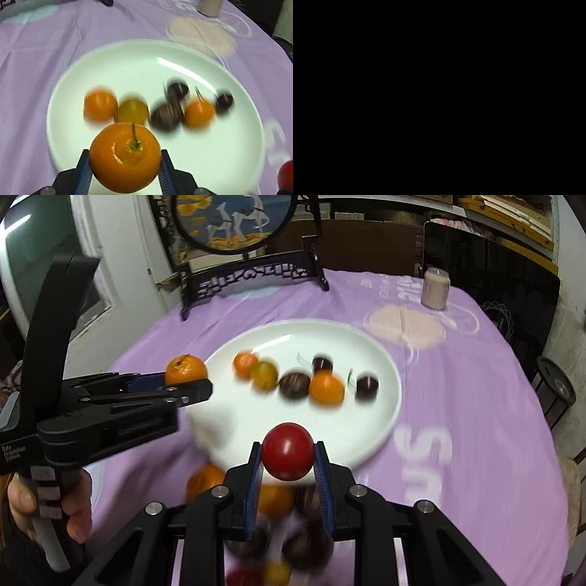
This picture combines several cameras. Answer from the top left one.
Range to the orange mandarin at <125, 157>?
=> 10 cm
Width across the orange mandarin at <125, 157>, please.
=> 4 cm
